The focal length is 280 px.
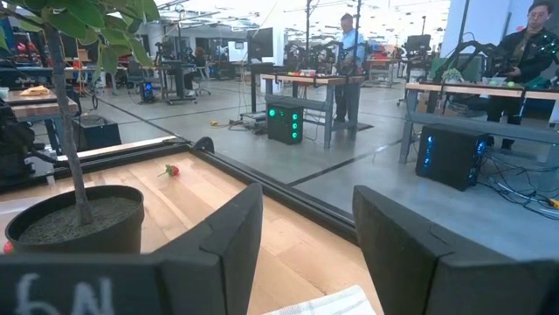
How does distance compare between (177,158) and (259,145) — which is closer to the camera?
(177,158)

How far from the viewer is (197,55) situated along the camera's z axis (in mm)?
4689

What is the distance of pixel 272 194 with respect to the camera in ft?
1.80

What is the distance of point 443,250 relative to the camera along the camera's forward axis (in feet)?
0.20

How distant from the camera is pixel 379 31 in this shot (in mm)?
4421

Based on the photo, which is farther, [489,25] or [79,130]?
[489,25]

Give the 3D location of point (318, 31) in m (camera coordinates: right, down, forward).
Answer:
(0.526, -1.766, 3.939)

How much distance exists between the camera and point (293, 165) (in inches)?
104.79

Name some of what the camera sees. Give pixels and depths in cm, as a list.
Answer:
- potted plant (75,218): 32.1 cm

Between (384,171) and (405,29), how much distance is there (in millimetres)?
2927

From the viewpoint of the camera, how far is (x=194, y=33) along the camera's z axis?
4.63 m

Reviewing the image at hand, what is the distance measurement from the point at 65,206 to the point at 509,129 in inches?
100.44

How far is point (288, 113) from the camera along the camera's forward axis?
10.545 feet

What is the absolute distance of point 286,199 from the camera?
520 mm

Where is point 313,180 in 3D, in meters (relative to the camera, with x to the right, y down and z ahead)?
(0.268, 0.197, 2.344)

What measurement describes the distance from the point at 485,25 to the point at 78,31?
4534 millimetres

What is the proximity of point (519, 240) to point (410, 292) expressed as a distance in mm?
2117

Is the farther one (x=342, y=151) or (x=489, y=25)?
(x=489, y=25)
